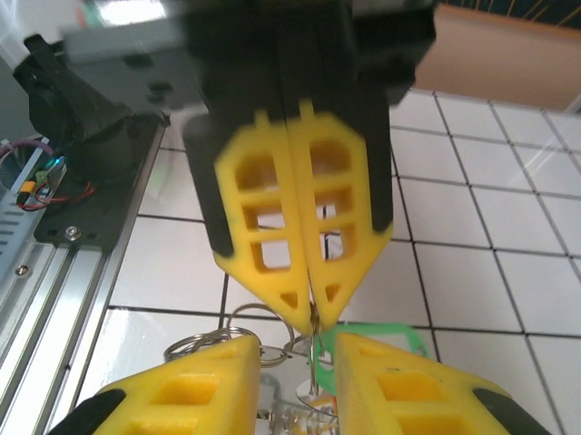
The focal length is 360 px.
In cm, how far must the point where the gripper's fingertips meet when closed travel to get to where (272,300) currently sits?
1.7

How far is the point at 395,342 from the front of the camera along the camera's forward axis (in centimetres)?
33.0

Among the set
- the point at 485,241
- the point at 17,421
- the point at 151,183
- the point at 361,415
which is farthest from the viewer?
the point at 485,241

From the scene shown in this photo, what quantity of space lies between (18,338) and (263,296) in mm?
284

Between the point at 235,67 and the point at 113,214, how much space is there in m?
0.310

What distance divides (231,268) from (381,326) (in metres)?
0.272

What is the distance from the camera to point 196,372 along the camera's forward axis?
0.071 metres

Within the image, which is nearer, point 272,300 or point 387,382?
point 387,382

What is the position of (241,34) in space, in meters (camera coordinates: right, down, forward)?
(-0.012, -0.045, 0.086)

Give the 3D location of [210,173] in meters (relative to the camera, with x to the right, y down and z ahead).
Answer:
(-0.021, -0.012, 0.093)

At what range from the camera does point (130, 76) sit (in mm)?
95

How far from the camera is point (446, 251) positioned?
0.402m

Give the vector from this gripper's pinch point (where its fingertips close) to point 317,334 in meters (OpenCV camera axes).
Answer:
(0.006, 0.001, 0.017)

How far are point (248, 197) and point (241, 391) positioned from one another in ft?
0.156

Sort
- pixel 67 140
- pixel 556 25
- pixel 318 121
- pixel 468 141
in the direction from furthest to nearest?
pixel 556 25 → pixel 468 141 → pixel 67 140 → pixel 318 121

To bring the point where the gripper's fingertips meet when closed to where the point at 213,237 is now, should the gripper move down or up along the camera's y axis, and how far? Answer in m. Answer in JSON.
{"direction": "up", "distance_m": 0.030}

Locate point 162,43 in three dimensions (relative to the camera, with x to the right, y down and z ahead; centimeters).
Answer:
(-3.1, -4.3, 8.6)

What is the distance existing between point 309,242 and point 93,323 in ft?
0.897

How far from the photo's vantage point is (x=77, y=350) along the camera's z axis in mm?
284

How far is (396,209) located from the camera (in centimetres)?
42.6

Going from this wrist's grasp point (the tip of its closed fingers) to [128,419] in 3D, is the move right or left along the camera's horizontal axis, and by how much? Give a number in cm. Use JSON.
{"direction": "left", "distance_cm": 2.8}

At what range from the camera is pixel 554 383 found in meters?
0.330

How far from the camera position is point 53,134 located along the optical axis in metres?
0.297

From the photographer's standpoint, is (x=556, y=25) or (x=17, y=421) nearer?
(x=17, y=421)

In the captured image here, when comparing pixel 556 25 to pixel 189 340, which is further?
pixel 556 25

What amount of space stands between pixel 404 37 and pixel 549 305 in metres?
0.393

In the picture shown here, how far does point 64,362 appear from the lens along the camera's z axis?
278mm
